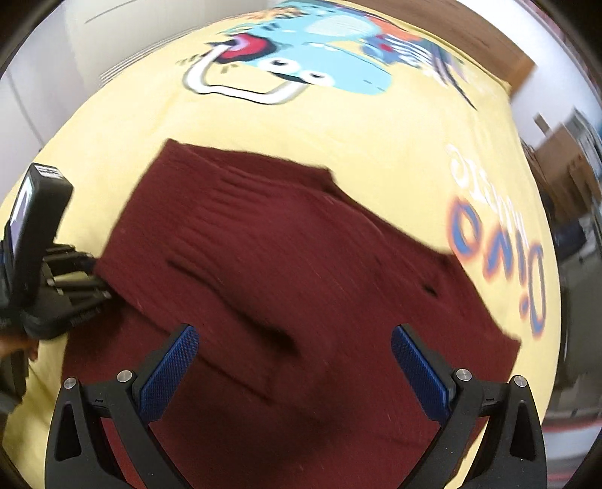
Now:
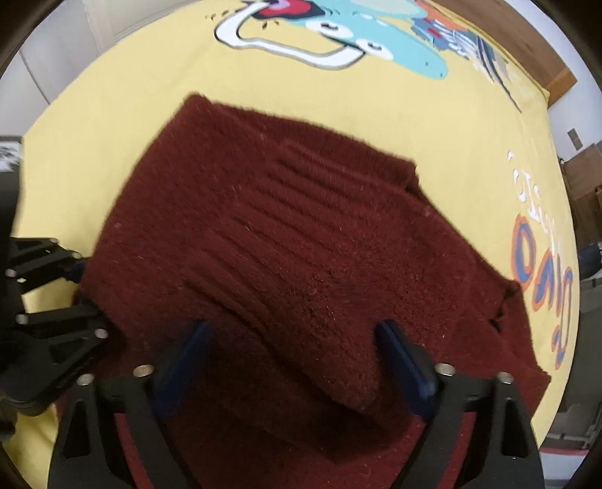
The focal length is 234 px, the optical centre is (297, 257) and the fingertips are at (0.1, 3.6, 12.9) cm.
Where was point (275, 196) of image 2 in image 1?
[222, 201]
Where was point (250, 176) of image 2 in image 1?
[206, 191]
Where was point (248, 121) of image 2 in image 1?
[206, 156]
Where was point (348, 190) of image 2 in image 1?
[269, 192]
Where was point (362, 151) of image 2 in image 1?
[288, 166]
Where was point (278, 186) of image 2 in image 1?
[224, 195]
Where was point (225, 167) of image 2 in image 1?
[190, 187]
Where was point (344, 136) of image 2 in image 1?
[274, 158]
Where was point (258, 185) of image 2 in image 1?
[211, 195]
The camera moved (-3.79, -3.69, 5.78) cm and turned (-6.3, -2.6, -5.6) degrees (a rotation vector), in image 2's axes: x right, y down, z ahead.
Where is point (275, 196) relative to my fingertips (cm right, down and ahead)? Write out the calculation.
In image 1: (222, 201)
Lens distortion: too large to triangulate
Depth by eye ≈ 13.8 cm
Right of the camera = (x − centre x) × depth / focal length = (275 − 297) × 13.8 / 234 = -1.3 cm
Down from the camera = (y − centre y) × depth / focal length = (196 − 257) × 13.8 / 234 = -3.6 cm
Offset = (right, down, depth) − fingertips = (-1.3, -3.6, 13.8) − (0.1, 3.6, 12.9) = (-1.4, -7.2, 0.9) cm
Between the fingers? no
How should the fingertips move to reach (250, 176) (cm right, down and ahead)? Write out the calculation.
In image 1: (206, 191)
Lens distortion: too large to triangulate
Depth by eye ≈ 14.1 cm
Right of the camera ≈ -3.0 cm
Down from the camera ≈ -5.2 cm
Offset = (right, down, depth) − fingertips = (-3.0, -5.2, 14.1) − (0.1, 3.6, 12.9) = (-3.1, -8.8, 1.2) cm
Between the fingers? no
